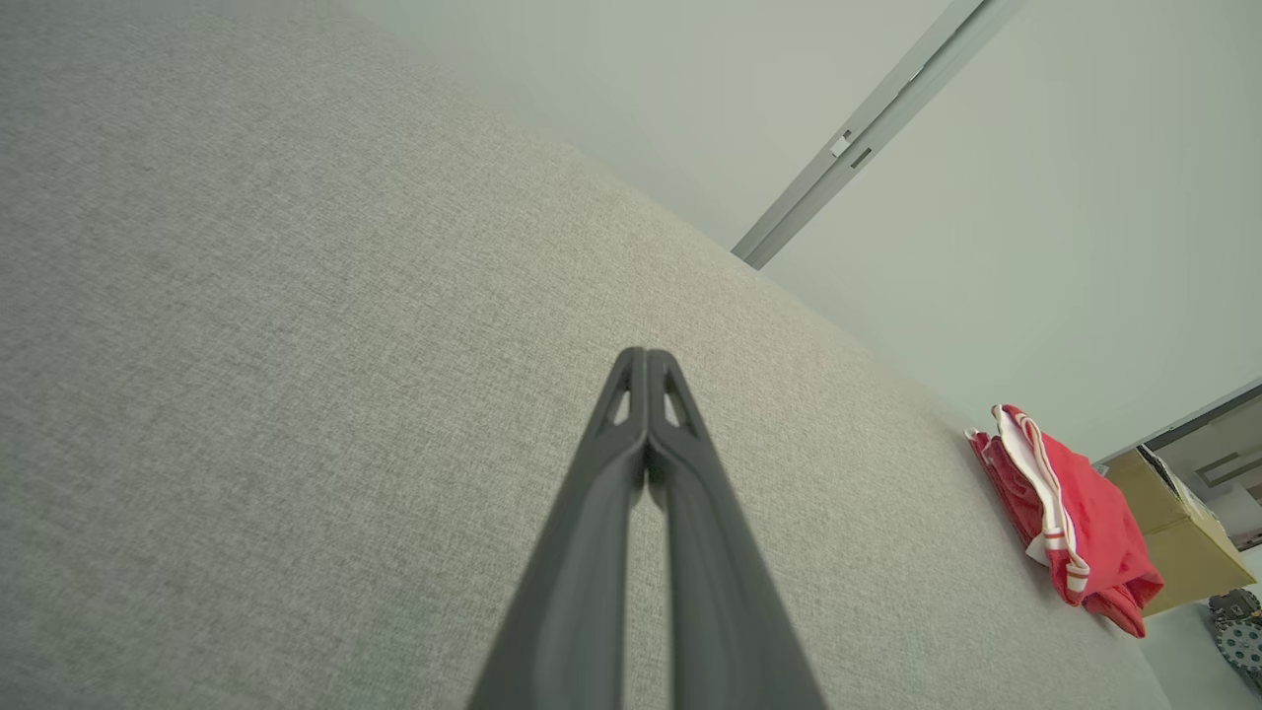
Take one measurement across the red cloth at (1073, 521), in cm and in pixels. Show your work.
True size: about 20.1 cm
Edges: (1001, 426), (1140, 609)
Size in pixels = sqrt((1140 - 1001)^2 + (609 - 426)^2) = 230 px
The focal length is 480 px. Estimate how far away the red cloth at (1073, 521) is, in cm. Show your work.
Depth = focal length * true size / size in pixels = 480 * 20.1 / 230 = 41.9 cm
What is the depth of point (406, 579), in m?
0.150
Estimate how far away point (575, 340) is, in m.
0.251
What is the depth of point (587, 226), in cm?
33.1
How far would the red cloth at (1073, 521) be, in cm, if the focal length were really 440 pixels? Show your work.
Depth = focal length * true size / size in pixels = 440 * 20.1 / 230 = 38.5 cm
